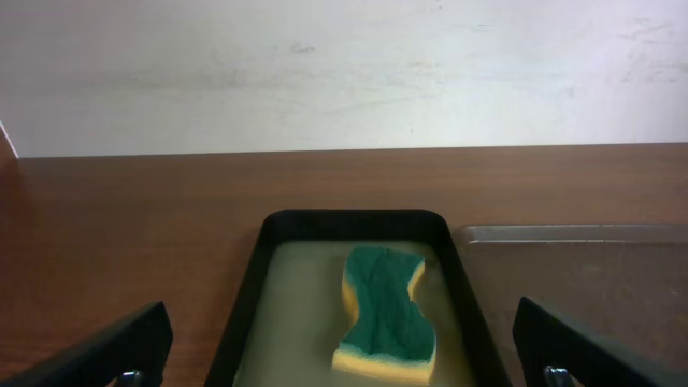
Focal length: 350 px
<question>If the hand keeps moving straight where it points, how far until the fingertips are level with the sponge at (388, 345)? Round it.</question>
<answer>10 cm.</answer>
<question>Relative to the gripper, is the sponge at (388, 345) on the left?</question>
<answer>No.</answer>
